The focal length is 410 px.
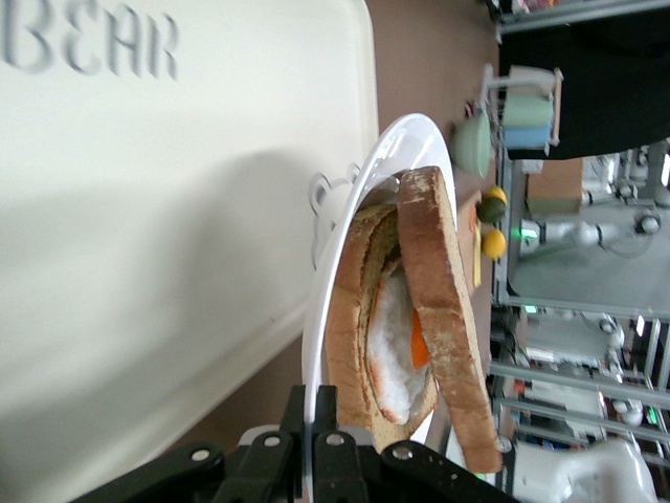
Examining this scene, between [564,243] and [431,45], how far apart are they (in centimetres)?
235.4

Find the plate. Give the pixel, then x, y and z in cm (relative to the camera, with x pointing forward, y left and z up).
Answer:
[331, 270], at (14.2, 0.2, -0.5)

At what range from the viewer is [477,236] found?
0.997 metres

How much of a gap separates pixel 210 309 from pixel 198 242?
0.138 feet

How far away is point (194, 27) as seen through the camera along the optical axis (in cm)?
21.9

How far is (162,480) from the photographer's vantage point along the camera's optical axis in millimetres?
98

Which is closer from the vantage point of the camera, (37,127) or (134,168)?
(37,127)

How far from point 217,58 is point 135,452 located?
21.9cm

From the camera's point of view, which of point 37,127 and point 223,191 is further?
point 223,191

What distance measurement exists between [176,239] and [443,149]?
163 mm

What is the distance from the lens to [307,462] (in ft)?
0.437

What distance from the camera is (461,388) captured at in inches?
7.24

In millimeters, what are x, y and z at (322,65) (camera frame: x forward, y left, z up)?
(336, 13, 159)

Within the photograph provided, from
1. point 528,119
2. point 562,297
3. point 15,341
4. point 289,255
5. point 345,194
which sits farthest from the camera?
point 562,297

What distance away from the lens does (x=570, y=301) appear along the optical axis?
207.3cm

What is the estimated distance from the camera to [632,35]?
3.773 feet

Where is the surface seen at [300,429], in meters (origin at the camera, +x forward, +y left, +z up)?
(0.128, 0.012, -0.055)

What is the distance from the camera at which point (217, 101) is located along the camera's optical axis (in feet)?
0.778
